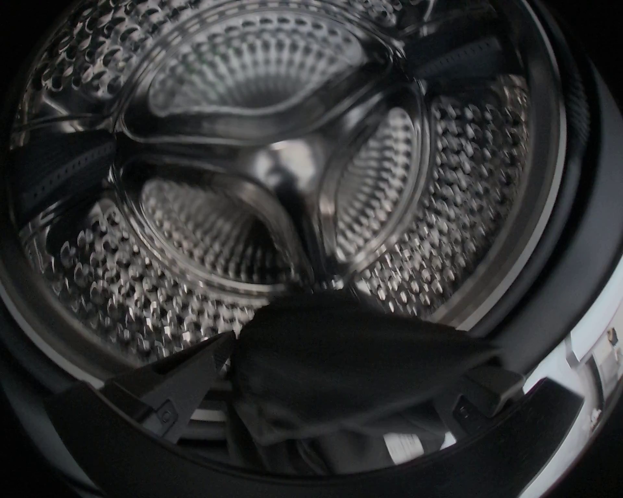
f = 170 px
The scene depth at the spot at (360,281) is 12.8 inches.
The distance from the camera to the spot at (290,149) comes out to 6.8 inches.
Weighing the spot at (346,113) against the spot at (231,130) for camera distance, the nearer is the spot at (231,130).
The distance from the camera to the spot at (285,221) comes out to 8.8 inches.
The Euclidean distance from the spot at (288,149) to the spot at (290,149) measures 0.1 inches.
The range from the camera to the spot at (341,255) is 11.9 inches.
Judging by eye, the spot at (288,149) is 6.8 inches from the camera.
